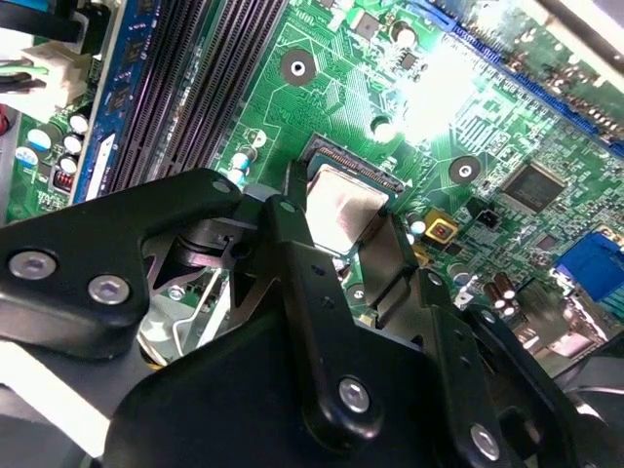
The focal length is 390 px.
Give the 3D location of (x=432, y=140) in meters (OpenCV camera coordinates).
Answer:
(0.046, -0.034, 0.145)

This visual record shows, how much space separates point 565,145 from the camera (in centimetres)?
14.6

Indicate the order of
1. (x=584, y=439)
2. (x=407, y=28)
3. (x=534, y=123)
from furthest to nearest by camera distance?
(x=534, y=123) → (x=407, y=28) → (x=584, y=439)

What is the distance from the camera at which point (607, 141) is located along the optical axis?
0.383 feet

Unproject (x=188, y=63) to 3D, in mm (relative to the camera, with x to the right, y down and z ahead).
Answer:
(-41, -57, 130)

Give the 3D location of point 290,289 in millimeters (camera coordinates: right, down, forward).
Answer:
(-4, 12, 82)

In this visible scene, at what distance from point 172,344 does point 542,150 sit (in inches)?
7.82

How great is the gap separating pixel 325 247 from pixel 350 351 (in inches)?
3.67

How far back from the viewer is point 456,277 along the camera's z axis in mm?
176

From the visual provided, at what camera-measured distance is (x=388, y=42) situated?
0.13 meters

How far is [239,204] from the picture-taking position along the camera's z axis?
11.4 centimetres

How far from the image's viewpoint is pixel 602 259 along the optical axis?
15.8cm

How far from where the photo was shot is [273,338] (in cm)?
7.5

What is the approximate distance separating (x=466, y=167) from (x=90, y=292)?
0.447ft

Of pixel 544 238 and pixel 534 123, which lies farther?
pixel 544 238

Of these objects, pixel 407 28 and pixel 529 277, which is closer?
pixel 407 28

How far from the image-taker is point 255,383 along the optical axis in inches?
2.56

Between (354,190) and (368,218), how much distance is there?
13mm

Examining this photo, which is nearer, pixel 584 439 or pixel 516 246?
pixel 584 439

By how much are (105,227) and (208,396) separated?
0.131 ft

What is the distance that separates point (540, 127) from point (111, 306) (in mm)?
151

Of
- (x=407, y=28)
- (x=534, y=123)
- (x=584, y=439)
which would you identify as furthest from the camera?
(x=534, y=123)

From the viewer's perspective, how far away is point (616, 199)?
15.8cm
